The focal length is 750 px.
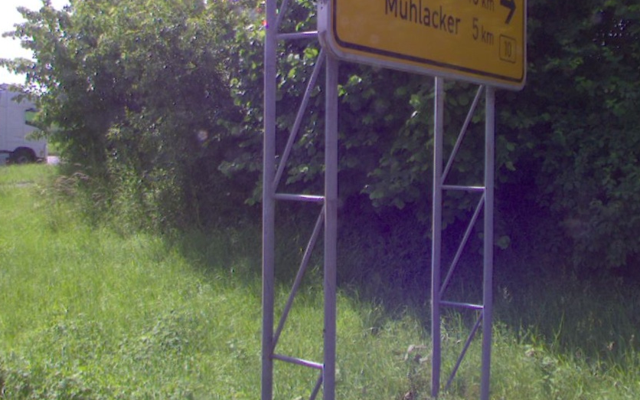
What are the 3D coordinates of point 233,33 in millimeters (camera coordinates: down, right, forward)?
(-2040, -1106, 9427)

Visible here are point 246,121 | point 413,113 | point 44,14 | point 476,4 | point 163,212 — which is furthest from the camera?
point 44,14

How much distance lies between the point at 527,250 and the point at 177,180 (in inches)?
224

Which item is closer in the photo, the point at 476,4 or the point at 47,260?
the point at 476,4

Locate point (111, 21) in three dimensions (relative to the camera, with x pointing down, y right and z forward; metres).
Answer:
(-2.25, -2.75, 9.73)

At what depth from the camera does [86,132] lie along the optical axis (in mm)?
14830

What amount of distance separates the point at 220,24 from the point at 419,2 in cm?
581

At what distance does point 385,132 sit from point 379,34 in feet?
17.4

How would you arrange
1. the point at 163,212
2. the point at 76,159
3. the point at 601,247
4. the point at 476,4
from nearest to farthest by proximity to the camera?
the point at 476,4
the point at 601,247
the point at 163,212
the point at 76,159

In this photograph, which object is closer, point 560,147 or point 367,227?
point 560,147

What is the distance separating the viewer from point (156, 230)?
10.4m

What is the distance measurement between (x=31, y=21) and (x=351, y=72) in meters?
9.58

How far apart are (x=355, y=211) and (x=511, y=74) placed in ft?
16.1

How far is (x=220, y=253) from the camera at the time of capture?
31.8 feet

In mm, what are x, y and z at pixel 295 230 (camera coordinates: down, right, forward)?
(385, -334, 10261)

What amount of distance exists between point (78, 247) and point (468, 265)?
544 cm

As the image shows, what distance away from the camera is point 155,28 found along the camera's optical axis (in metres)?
8.77

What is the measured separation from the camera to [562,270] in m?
7.74

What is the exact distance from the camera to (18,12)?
14227 mm

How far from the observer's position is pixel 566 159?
7462 mm

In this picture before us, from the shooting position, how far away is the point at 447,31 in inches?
179

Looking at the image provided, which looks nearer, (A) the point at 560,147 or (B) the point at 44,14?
(A) the point at 560,147

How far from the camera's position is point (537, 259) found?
7963mm
